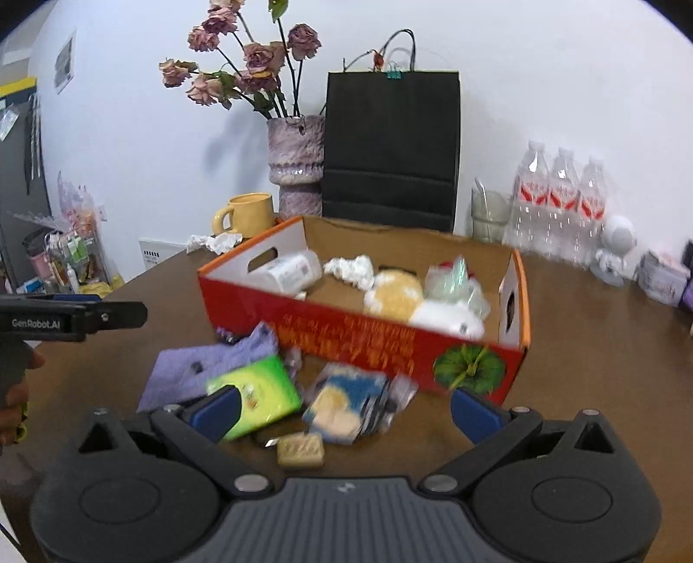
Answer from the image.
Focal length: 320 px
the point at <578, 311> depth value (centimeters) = 39.0
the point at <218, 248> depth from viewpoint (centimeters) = 55.3
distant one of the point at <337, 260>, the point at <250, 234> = point at <250, 234>
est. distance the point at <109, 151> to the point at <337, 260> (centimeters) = 136.1
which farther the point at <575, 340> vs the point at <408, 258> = point at <408, 258>
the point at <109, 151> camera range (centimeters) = 101.6
